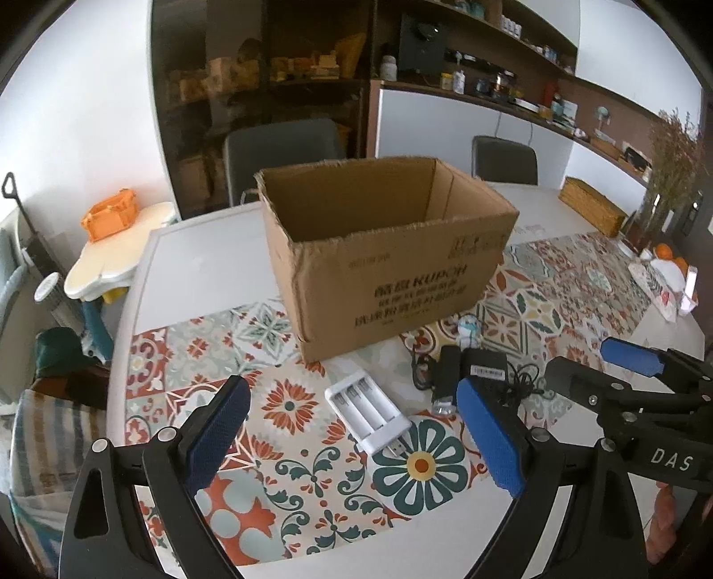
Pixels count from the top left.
What's the distance to point 359,108 from the camera position? A rough figure will do. Reply in plain English.
Answer:
Around 95 cm.
Between point 557,225 and point 571,201, how much farther out is the latter? A rough figure will do. Reply in plain English.
Answer:
Roughly 12 cm.
Give me the depth of point 367,205. A rough figure will do. Reply in plain English.
Answer:
I'd estimate 33 cm.
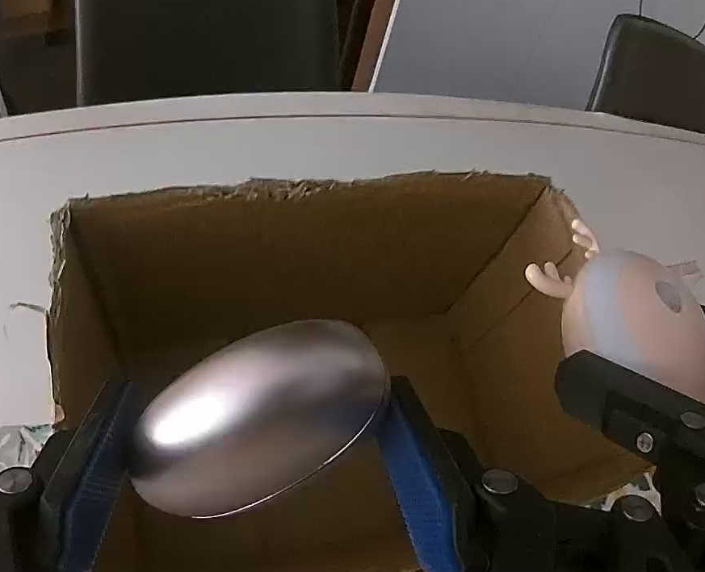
What's the distance to point 157,73 from the camera position? A rough figure will do. Reply in plain English.
Answer:
Around 63 cm.
Between point 346,385 and point 469,133, how much farther out is the latter? A rough figure will do. Reply in plain English.
Answer:
Roughly 40 cm.
Give me the depth of point 512,314. A rough figure will do. Reply in plain English.
Answer:
I'd estimate 28 cm.
